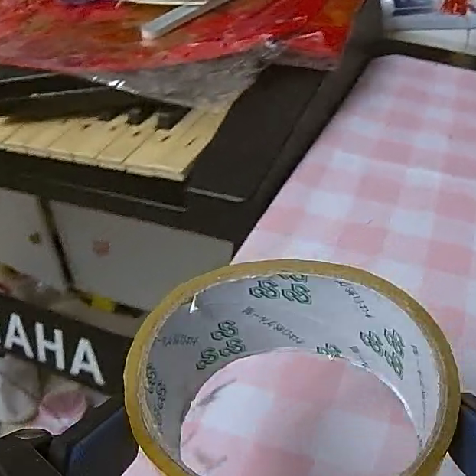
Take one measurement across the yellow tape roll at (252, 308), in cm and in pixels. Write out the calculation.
Actual size ≈ 7.4 cm
Edges: (126, 409), (458, 409)
Size in the image = 458 - 126 = 332 px
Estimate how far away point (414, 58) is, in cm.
57.4
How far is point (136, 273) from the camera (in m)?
1.062
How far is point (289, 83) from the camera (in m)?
0.410
